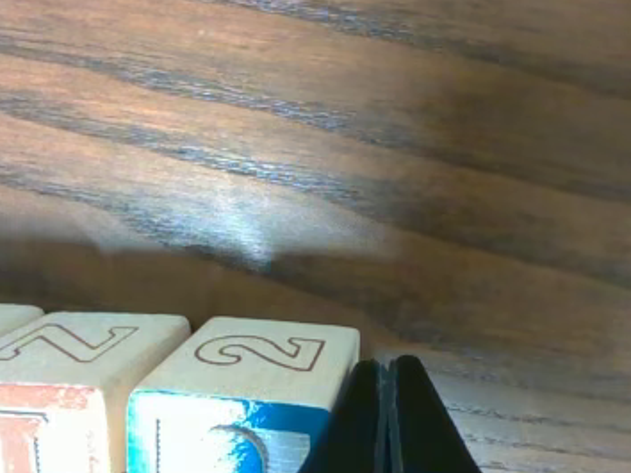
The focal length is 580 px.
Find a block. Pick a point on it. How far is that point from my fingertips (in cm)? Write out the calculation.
Where the fingertips would meet: pixel (378, 403), depth ≈ 9.5 cm
Block: pixel (229, 409), depth ≈ 7.7 cm
Forward = object depth - fingertip depth = 7.7 - 9.5 = -1.8 cm
Right of the fingertips ≈ -2.0 cm
Down from the fingertips ≈ -0.5 cm
Total distance = √(forward² + right² + down²) = √((-1.8)² + (-2.0)² + (-0.5)²) = 2.7 cm
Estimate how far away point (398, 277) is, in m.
0.106
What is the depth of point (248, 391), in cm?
7.9
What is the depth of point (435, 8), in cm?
9.9
